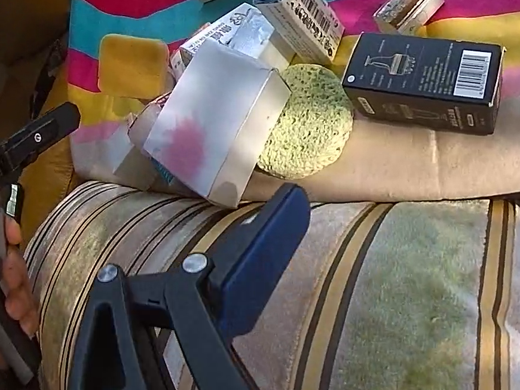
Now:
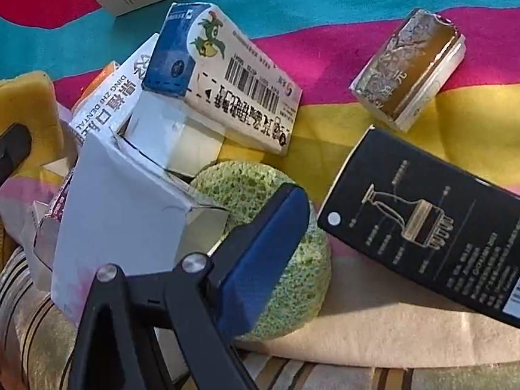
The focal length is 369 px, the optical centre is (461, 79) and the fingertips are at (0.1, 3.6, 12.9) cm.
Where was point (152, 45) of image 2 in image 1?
[241, 6]
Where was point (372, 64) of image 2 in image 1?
[386, 3]
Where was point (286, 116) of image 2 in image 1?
[333, 39]
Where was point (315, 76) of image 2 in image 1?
[354, 21]
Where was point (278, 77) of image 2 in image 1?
[330, 13]
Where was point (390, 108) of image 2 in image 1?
[395, 23]
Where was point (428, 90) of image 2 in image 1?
[418, 15]
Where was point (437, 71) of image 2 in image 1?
[424, 4]
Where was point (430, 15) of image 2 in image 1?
out of view
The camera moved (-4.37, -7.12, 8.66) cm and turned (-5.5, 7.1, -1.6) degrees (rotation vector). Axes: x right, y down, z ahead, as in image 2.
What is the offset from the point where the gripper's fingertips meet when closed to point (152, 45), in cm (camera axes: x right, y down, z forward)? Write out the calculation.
In image 1: (241, 6)
Lens distortion: too large to triangulate
Depth ≈ 14.8 cm
Right of the camera ≈ -17.0 cm
Down from the camera ≈ -1.9 cm
From the fingertips = (right, down, depth) - fingertips = (-17.0, -1.9, 14.8) - (0.1, 3.6, 12.9) = (-17.1, -5.5, 1.9) cm
Would closing now pinch that exact spot? no
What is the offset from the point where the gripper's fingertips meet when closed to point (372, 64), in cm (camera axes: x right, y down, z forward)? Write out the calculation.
In image 1: (386, 3)
Lens distortion: small
With the camera's turn undone = (386, 3) rotated by (5.5, -7.1, 1.6) degrees = (337, -41)
Disparity in y = -41 - 64 = -105 px
Pixels from centre = -41 - 79 = -120 px
Depth = (focal length · move down - pixels from centre · move ahead) / disparity = (369 · (-7.12) - (-120) · 8.66) / (-105) = (-2627.28 - (-1039.2)) / (-105) = -1588.08 / (-105) = 15.1 cm
Right of the camera = (x - centre x) · depth / focal length = (372 - 461) · 15.1 / 369 = -3.6 cm
Down from the camera = (y - centre y) · depth / focal length = (64 - 79) · 15.1 / 369 = -0.6 cm
From the fingertips = (right, down, depth) - fingertips = (-3.6, -0.6, 15.1) - (0.1, 3.6, 12.9) = (-3.7, -4.2, 2.2) cm
Would closing now pinch that exact spot? no
